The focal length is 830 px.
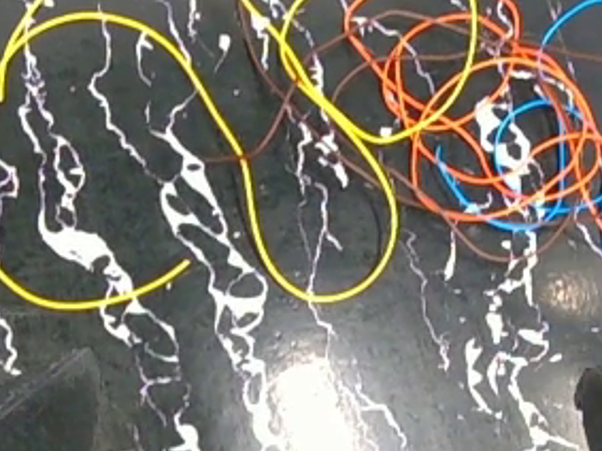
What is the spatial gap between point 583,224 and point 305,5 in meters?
0.182

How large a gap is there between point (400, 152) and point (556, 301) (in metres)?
0.109

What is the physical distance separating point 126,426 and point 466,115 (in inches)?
8.86

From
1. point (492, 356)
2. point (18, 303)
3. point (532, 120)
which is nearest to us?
point (18, 303)

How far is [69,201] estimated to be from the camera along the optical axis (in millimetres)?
383

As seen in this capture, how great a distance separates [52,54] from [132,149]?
5.8 cm

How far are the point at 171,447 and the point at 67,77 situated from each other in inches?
6.95

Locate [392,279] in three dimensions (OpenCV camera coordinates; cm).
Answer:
(4.5, 2.7, 40.1)

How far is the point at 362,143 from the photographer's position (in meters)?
0.413

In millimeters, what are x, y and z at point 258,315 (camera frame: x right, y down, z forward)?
(-19, 42, 385)

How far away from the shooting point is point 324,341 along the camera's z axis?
1.273 ft

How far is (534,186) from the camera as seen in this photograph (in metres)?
0.425

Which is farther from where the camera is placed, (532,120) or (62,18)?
(532,120)

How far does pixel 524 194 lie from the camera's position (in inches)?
16.66

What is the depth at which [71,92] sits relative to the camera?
1.296ft

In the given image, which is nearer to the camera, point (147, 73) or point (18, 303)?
point (18, 303)

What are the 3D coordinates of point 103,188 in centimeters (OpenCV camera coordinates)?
(-9.0, -1.7, 38.7)

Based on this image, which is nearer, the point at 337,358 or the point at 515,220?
the point at 337,358

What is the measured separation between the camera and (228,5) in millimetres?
419

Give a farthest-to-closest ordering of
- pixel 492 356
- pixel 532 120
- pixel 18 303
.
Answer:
pixel 532 120 > pixel 492 356 > pixel 18 303

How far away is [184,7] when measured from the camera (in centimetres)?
41.5

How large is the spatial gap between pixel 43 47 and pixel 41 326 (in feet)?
0.426

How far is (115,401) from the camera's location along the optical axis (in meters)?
0.366
